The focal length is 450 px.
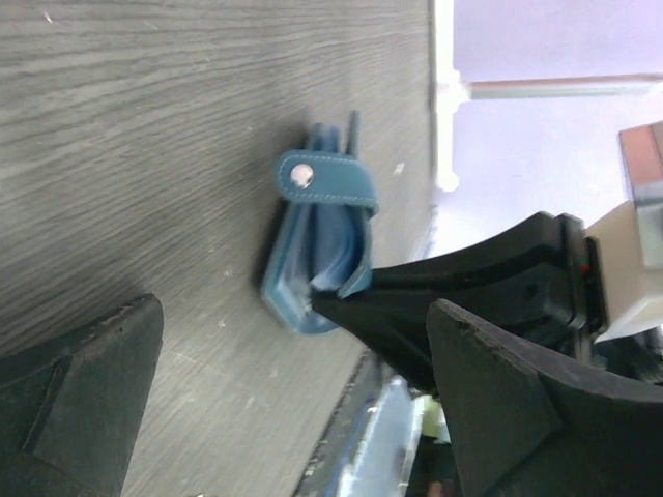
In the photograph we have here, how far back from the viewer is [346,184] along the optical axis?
199mm

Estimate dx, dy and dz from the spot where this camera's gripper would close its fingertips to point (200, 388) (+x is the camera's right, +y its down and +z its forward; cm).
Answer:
(-4.1, 4.0, 3.4)

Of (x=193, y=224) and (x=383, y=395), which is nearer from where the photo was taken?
(x=193, y=224)

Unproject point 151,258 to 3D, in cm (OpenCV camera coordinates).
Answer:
(-6.0, 0.3, 14.6)

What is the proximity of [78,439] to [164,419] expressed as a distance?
0.078 m

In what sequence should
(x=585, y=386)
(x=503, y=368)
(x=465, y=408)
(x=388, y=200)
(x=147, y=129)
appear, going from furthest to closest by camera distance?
(x=388, y=200) → (x=147, y=129) → (x=465, y=408) → (x=503, y=368) → (x=585, y=386)

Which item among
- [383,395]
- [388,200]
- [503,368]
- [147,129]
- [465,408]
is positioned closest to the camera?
[503,368]

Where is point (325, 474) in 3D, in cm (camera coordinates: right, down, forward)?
(-0.5, 18.6, 36.6)

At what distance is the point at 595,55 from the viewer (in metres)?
0.653

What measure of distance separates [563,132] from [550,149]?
3.0 centimetres

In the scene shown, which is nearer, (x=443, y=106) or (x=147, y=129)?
(x=147, y=129)

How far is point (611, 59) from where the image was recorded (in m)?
0.648

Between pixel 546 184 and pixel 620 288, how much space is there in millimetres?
628

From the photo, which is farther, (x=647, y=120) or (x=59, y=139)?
(x=647, y=120)

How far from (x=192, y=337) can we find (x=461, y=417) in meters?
0.105

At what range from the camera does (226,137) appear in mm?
179

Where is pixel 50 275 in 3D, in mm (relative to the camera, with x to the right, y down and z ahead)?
(-73, 7, 111)

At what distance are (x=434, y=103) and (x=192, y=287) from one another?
55.3cm

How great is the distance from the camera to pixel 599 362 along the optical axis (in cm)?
19.4

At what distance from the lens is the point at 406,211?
55.6cm

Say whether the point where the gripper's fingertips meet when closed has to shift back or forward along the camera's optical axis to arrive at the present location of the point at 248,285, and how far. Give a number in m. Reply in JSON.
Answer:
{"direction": "forward", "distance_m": 0.061}

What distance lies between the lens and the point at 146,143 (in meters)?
0.138

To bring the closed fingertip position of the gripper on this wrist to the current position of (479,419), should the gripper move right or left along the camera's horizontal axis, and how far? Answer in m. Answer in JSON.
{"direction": "right", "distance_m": 0.048}

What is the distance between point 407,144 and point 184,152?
396 mm

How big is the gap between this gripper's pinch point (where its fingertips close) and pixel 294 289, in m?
0.078

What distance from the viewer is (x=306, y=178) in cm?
19.0

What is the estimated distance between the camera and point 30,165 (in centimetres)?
10.3
